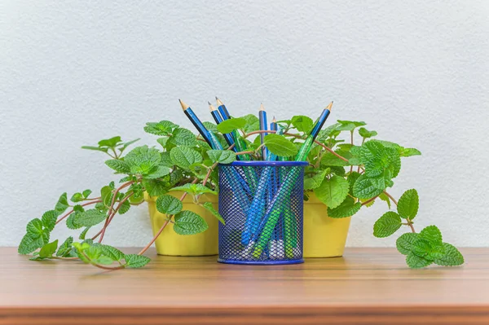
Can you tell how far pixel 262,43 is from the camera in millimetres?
about 1076 mm
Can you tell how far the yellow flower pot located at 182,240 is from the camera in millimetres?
about 932 mm
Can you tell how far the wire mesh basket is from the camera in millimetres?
about 860 mm
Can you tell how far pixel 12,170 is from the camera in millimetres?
about 1061 mm
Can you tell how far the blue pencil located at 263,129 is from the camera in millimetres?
about 917 mm
